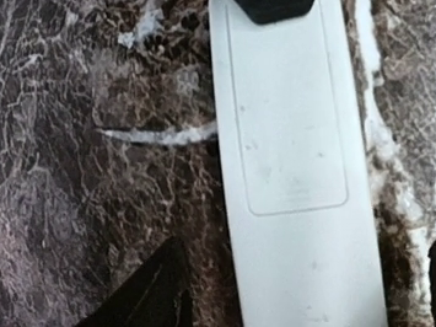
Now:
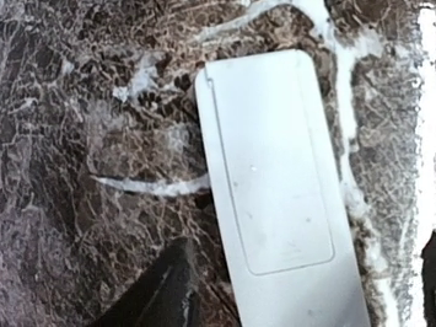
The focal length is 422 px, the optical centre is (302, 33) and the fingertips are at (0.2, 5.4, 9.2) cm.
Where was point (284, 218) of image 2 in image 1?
[293, 150]
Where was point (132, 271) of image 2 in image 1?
[141, 230]
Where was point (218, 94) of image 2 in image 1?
[231, 20]
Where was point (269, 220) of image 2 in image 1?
[276, 152]
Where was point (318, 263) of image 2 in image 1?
[329, 207]
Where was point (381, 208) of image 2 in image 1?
[412, 147]
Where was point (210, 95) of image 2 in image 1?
[224, 21]
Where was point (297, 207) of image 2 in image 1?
[309, 139]
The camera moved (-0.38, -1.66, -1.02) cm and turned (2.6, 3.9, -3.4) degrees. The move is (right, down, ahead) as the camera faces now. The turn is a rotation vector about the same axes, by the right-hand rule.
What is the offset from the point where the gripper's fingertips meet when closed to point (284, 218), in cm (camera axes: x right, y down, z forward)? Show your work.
Same point in image 1: (293, 150)
Lens distortion: too large to triangulate
Estimated depth ≈ 10.7 cm
Right of the camera ≈ -0.5 cm
Down from the camera ≈ 5.0 cm
From the fingertips = (right, down, depth) - fingertips = (-0.5, 5.0, 10.7) - (0.2, 5.4, 9.2) = (-0.7, -0.4, 1.5) cm
Would closing now pinch that exact spot? maybe
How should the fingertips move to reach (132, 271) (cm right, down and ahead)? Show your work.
Same point in image 1: (141, 230)
Lens distortion: too large to triangulate
Estimated depth ≈ 11.7 cm
Right of the camera ≈ -5.6 cm
Down from the camera ≈ 7.9 cm
From the fingertips = (right, down, depth) - fingertips = (-5.6, 7.9, 11.7) - (0.2, 5.4, 9.2) = (-5.8, 2.5, 2.5) cm
Would closing now pinch that exact spot? no
